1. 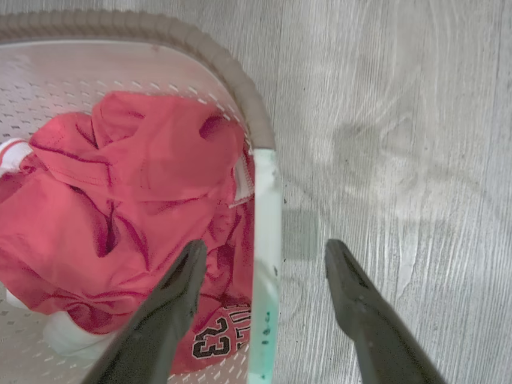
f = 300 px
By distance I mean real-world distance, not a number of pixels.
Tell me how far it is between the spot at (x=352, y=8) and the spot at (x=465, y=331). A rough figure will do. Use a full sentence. The spot at (x=465, y=331) lies at a distance from the spot at (x=352, y=8) of about 0.31 m.
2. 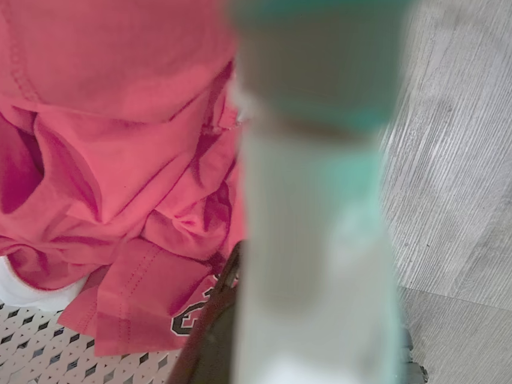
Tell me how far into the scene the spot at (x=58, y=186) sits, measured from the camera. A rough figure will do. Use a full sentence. As far as I can tell, the spot at (x=58, y=186) is 0.13 m from the camera.
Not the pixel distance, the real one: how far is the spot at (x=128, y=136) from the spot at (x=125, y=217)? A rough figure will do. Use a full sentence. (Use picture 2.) The distance from the spot at (x=128, y=136) to the spot at (x=125, y=217) is 0.04 m.
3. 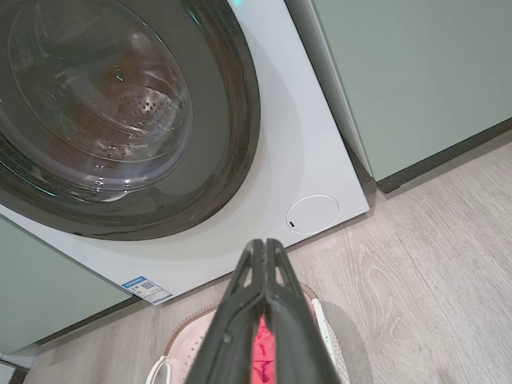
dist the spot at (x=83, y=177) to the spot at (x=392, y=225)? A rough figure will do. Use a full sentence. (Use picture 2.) The 3D distance between the spot at (x=83, y=177) and the spot at (x=392, y=225) comes to 0.35 m.
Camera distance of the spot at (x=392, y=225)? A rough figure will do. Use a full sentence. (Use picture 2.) From the lens, the spot at (x=392, y=225) is about 0.37 m away.
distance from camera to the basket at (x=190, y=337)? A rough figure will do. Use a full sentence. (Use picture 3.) The camera is separated from the basket at (x=190, y=337) by 0.53 m.
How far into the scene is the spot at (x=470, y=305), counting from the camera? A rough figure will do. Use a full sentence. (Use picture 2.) The spot at (x=470, y=305) lies at roughly 0.38 m from the camera.
